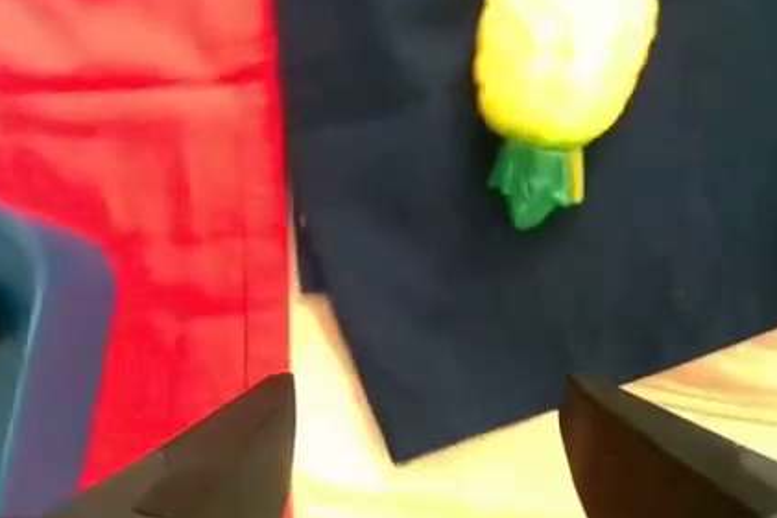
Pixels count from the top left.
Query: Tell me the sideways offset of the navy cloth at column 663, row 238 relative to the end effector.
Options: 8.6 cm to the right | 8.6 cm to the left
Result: 8.6 cm to the right
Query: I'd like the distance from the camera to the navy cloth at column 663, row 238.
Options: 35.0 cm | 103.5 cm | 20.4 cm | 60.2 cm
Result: 20.4 cm
